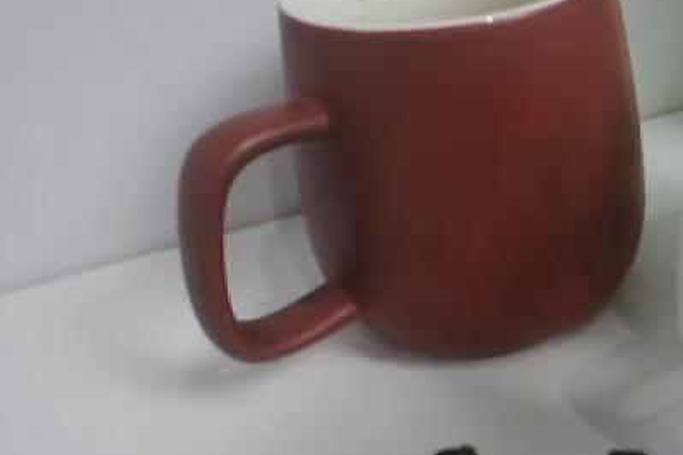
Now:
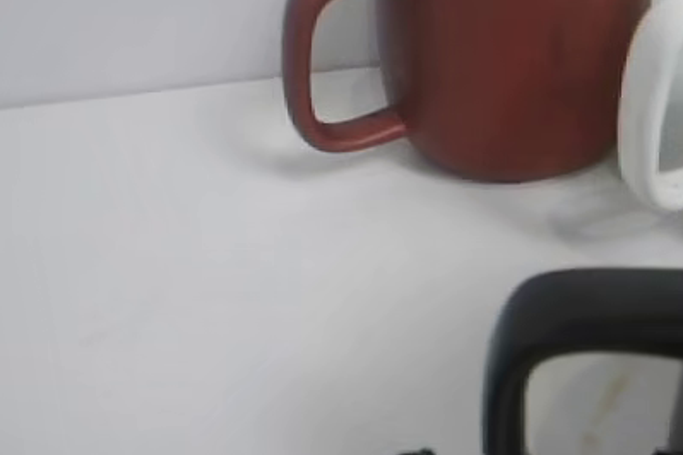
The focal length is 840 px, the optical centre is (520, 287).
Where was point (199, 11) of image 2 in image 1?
[52, 187]
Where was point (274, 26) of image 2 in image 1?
[154, 191]
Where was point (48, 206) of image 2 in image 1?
out of view
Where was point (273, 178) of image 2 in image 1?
[183, 398]
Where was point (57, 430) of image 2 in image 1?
out of view
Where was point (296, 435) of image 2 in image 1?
out of view
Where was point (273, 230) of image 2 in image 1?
out of view
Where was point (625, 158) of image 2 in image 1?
out of view
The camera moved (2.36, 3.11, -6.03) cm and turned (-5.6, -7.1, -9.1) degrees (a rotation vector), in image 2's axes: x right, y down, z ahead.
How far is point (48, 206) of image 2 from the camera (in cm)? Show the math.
Match in image 1: out of view, so can't triangulate
Depth: about 27.2 cm
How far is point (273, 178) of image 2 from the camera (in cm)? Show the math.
Match in image 1: (183, 398)
Lens distortion: small
Corrected for the turn = (183, 398) rotated by (5.6, 7.1, 9.1) degrees = (294, 269)
Parallax in y = 269 - 178 = 91 px
Pixels from centre = 269 - 287 = -18 px
Depth = (focal length * move down - pixels from centre * move ahead) / parallax = (840 * 3.11 - (-18) * (-6.03)) / 91 = (2612.4 - 108.54) / 91 = 2503.86 / 91 = 27.5 cm
